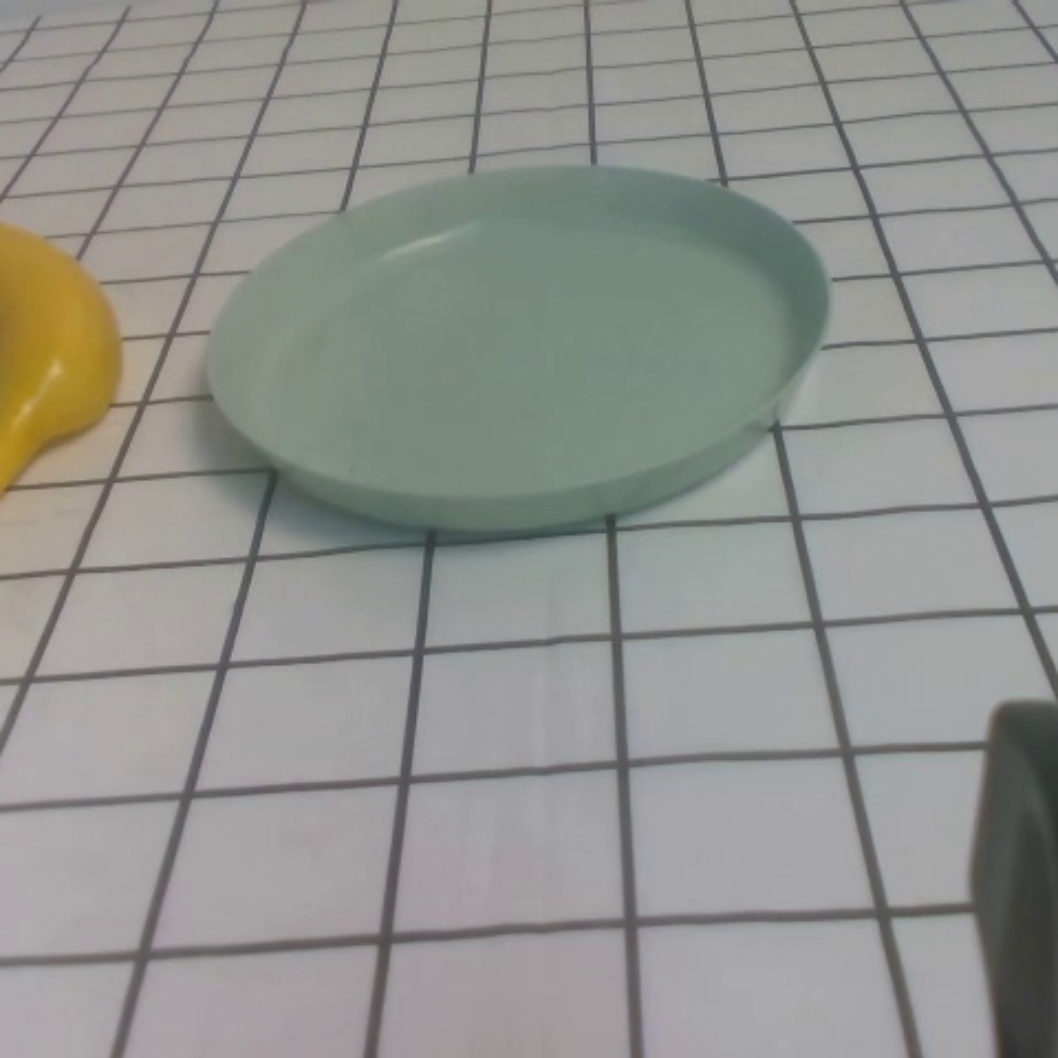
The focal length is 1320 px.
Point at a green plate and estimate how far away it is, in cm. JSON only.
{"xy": [525, 347], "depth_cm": 41.4}
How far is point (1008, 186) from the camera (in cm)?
49.3
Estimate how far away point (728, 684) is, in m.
0.30
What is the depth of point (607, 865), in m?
0.27
